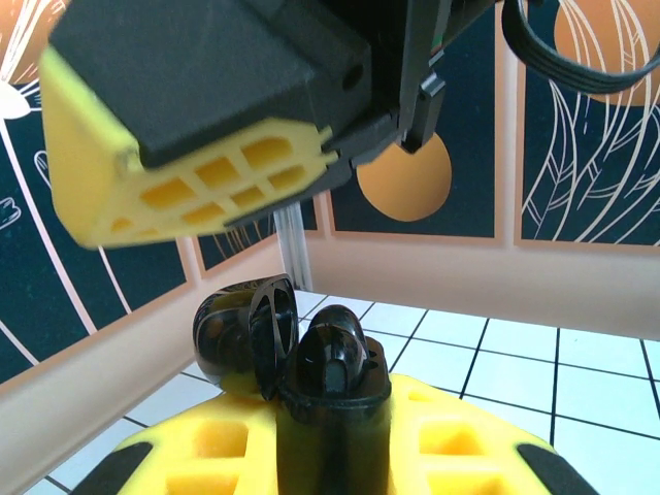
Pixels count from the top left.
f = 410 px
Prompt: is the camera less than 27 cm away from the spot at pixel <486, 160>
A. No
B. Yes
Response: A.

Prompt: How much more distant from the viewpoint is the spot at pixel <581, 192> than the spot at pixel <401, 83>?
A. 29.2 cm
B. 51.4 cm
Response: B.

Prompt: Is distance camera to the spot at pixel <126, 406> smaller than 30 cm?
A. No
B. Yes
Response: A.

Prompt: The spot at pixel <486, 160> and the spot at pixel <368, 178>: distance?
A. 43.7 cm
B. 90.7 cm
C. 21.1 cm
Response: C.

